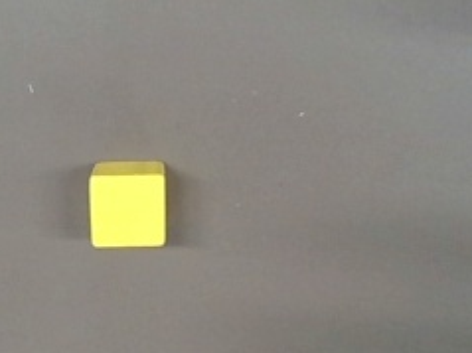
**Question:** Let me know whether the block at (127, 206) exceeds 2 centimetres in width.
**Answer:** yes

